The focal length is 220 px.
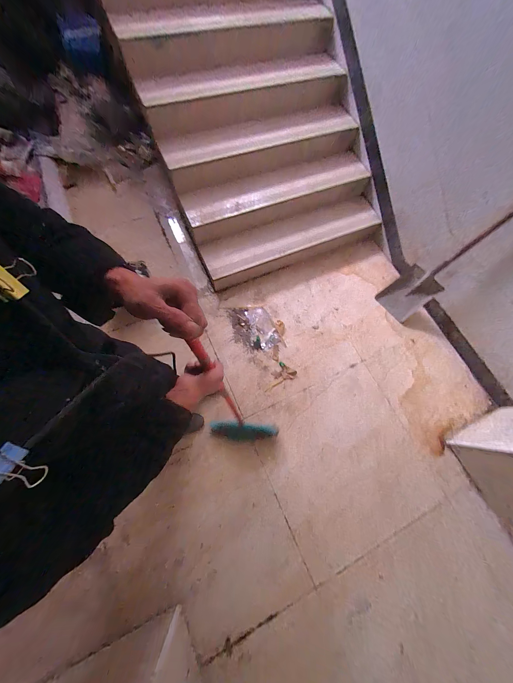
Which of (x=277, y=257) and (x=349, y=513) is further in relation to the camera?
(x=277, y=257)

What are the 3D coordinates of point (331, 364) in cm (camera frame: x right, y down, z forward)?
(44.7, 13.5, 132.4)

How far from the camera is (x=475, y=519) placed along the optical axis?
1038mm

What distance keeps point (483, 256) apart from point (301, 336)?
912 millimetres

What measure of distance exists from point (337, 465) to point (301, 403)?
0.36 m

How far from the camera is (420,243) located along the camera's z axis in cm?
125.9

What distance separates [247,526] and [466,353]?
1.46 metres

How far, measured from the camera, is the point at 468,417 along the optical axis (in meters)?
1.16

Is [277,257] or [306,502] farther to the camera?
[277,257]

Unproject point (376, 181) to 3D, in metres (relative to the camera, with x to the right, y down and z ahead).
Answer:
(0.666, -0.888, 1.229)

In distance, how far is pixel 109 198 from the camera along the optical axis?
149.9 centimetres

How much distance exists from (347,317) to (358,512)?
103.4 centimetres

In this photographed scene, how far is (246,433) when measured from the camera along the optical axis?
3.679ft

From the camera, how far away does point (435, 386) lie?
1.23m

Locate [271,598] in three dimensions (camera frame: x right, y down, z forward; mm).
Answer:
(67, 1136, 981)

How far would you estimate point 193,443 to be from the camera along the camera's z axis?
1131 mm

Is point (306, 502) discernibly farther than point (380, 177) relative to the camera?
No

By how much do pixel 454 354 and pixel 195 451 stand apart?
1.51m

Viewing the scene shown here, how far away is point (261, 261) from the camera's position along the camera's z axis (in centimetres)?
138.1

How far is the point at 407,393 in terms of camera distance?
123.7cm

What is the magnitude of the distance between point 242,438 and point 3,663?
4.186ft
